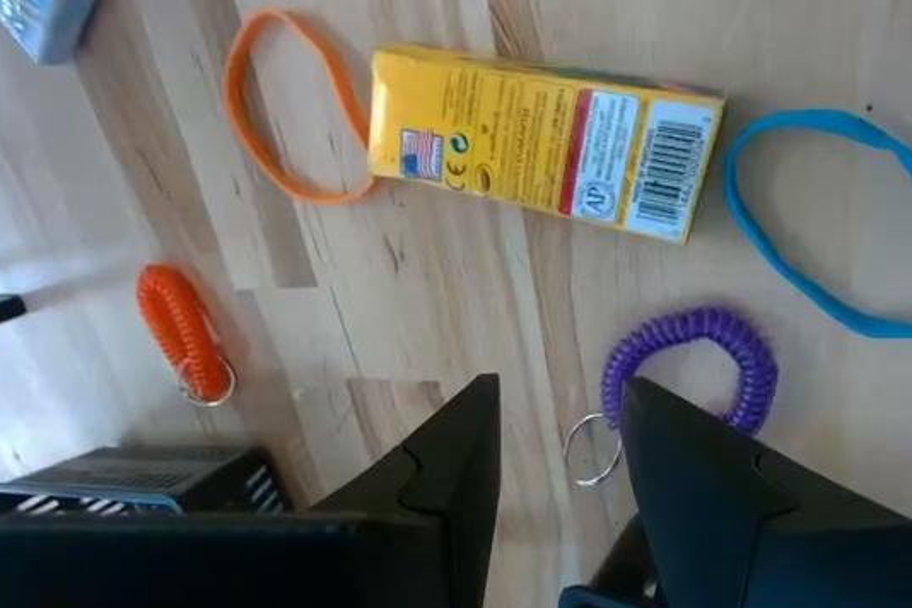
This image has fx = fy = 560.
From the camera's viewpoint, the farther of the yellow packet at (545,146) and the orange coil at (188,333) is the orange coil.
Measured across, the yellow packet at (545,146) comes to 35 millimeters.
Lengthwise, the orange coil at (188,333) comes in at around 66 millimeters.
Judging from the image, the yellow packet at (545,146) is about 94 millimeters long.
